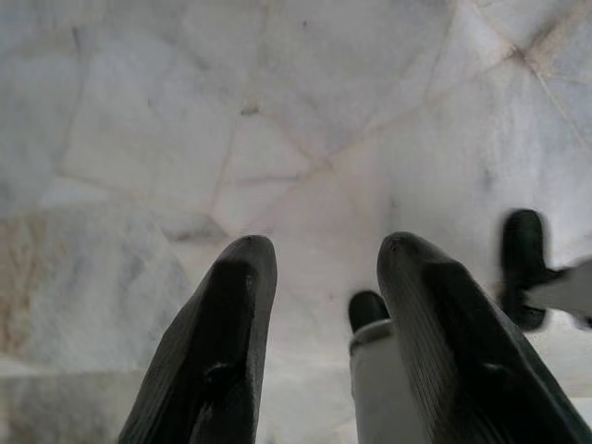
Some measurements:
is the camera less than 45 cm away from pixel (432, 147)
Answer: No
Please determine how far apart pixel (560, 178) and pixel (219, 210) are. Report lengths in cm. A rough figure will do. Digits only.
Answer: 59
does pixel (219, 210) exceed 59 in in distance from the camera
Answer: No
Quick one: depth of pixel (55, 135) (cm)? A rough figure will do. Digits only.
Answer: 79
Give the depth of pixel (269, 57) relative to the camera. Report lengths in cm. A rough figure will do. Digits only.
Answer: 68
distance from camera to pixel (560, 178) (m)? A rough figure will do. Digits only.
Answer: 0.61
